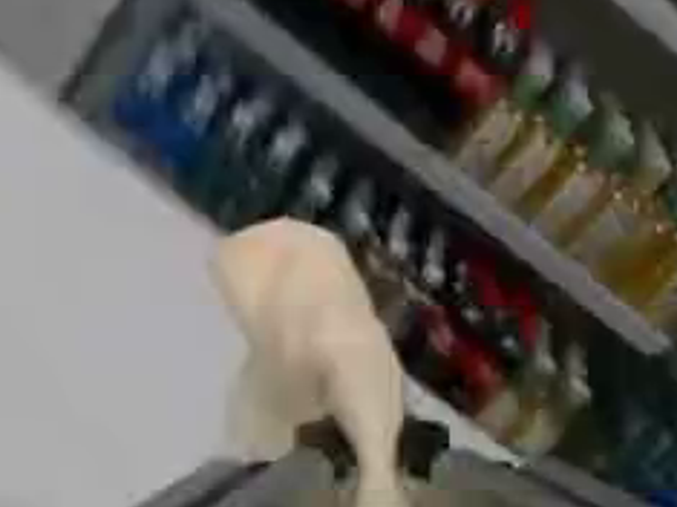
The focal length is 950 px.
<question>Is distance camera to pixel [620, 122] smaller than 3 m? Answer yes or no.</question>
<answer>yes</answer>
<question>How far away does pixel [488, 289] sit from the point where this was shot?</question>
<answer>That's 1.46 m.</answer>
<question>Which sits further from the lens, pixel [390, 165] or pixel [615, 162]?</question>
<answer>Pixel [390, 165] is more distant.</answer>
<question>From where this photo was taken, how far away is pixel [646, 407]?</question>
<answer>Its depth is about 1.42 m.</answer>
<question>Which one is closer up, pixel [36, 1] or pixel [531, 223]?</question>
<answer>Pixel [531, 223] is nearer.</answer>
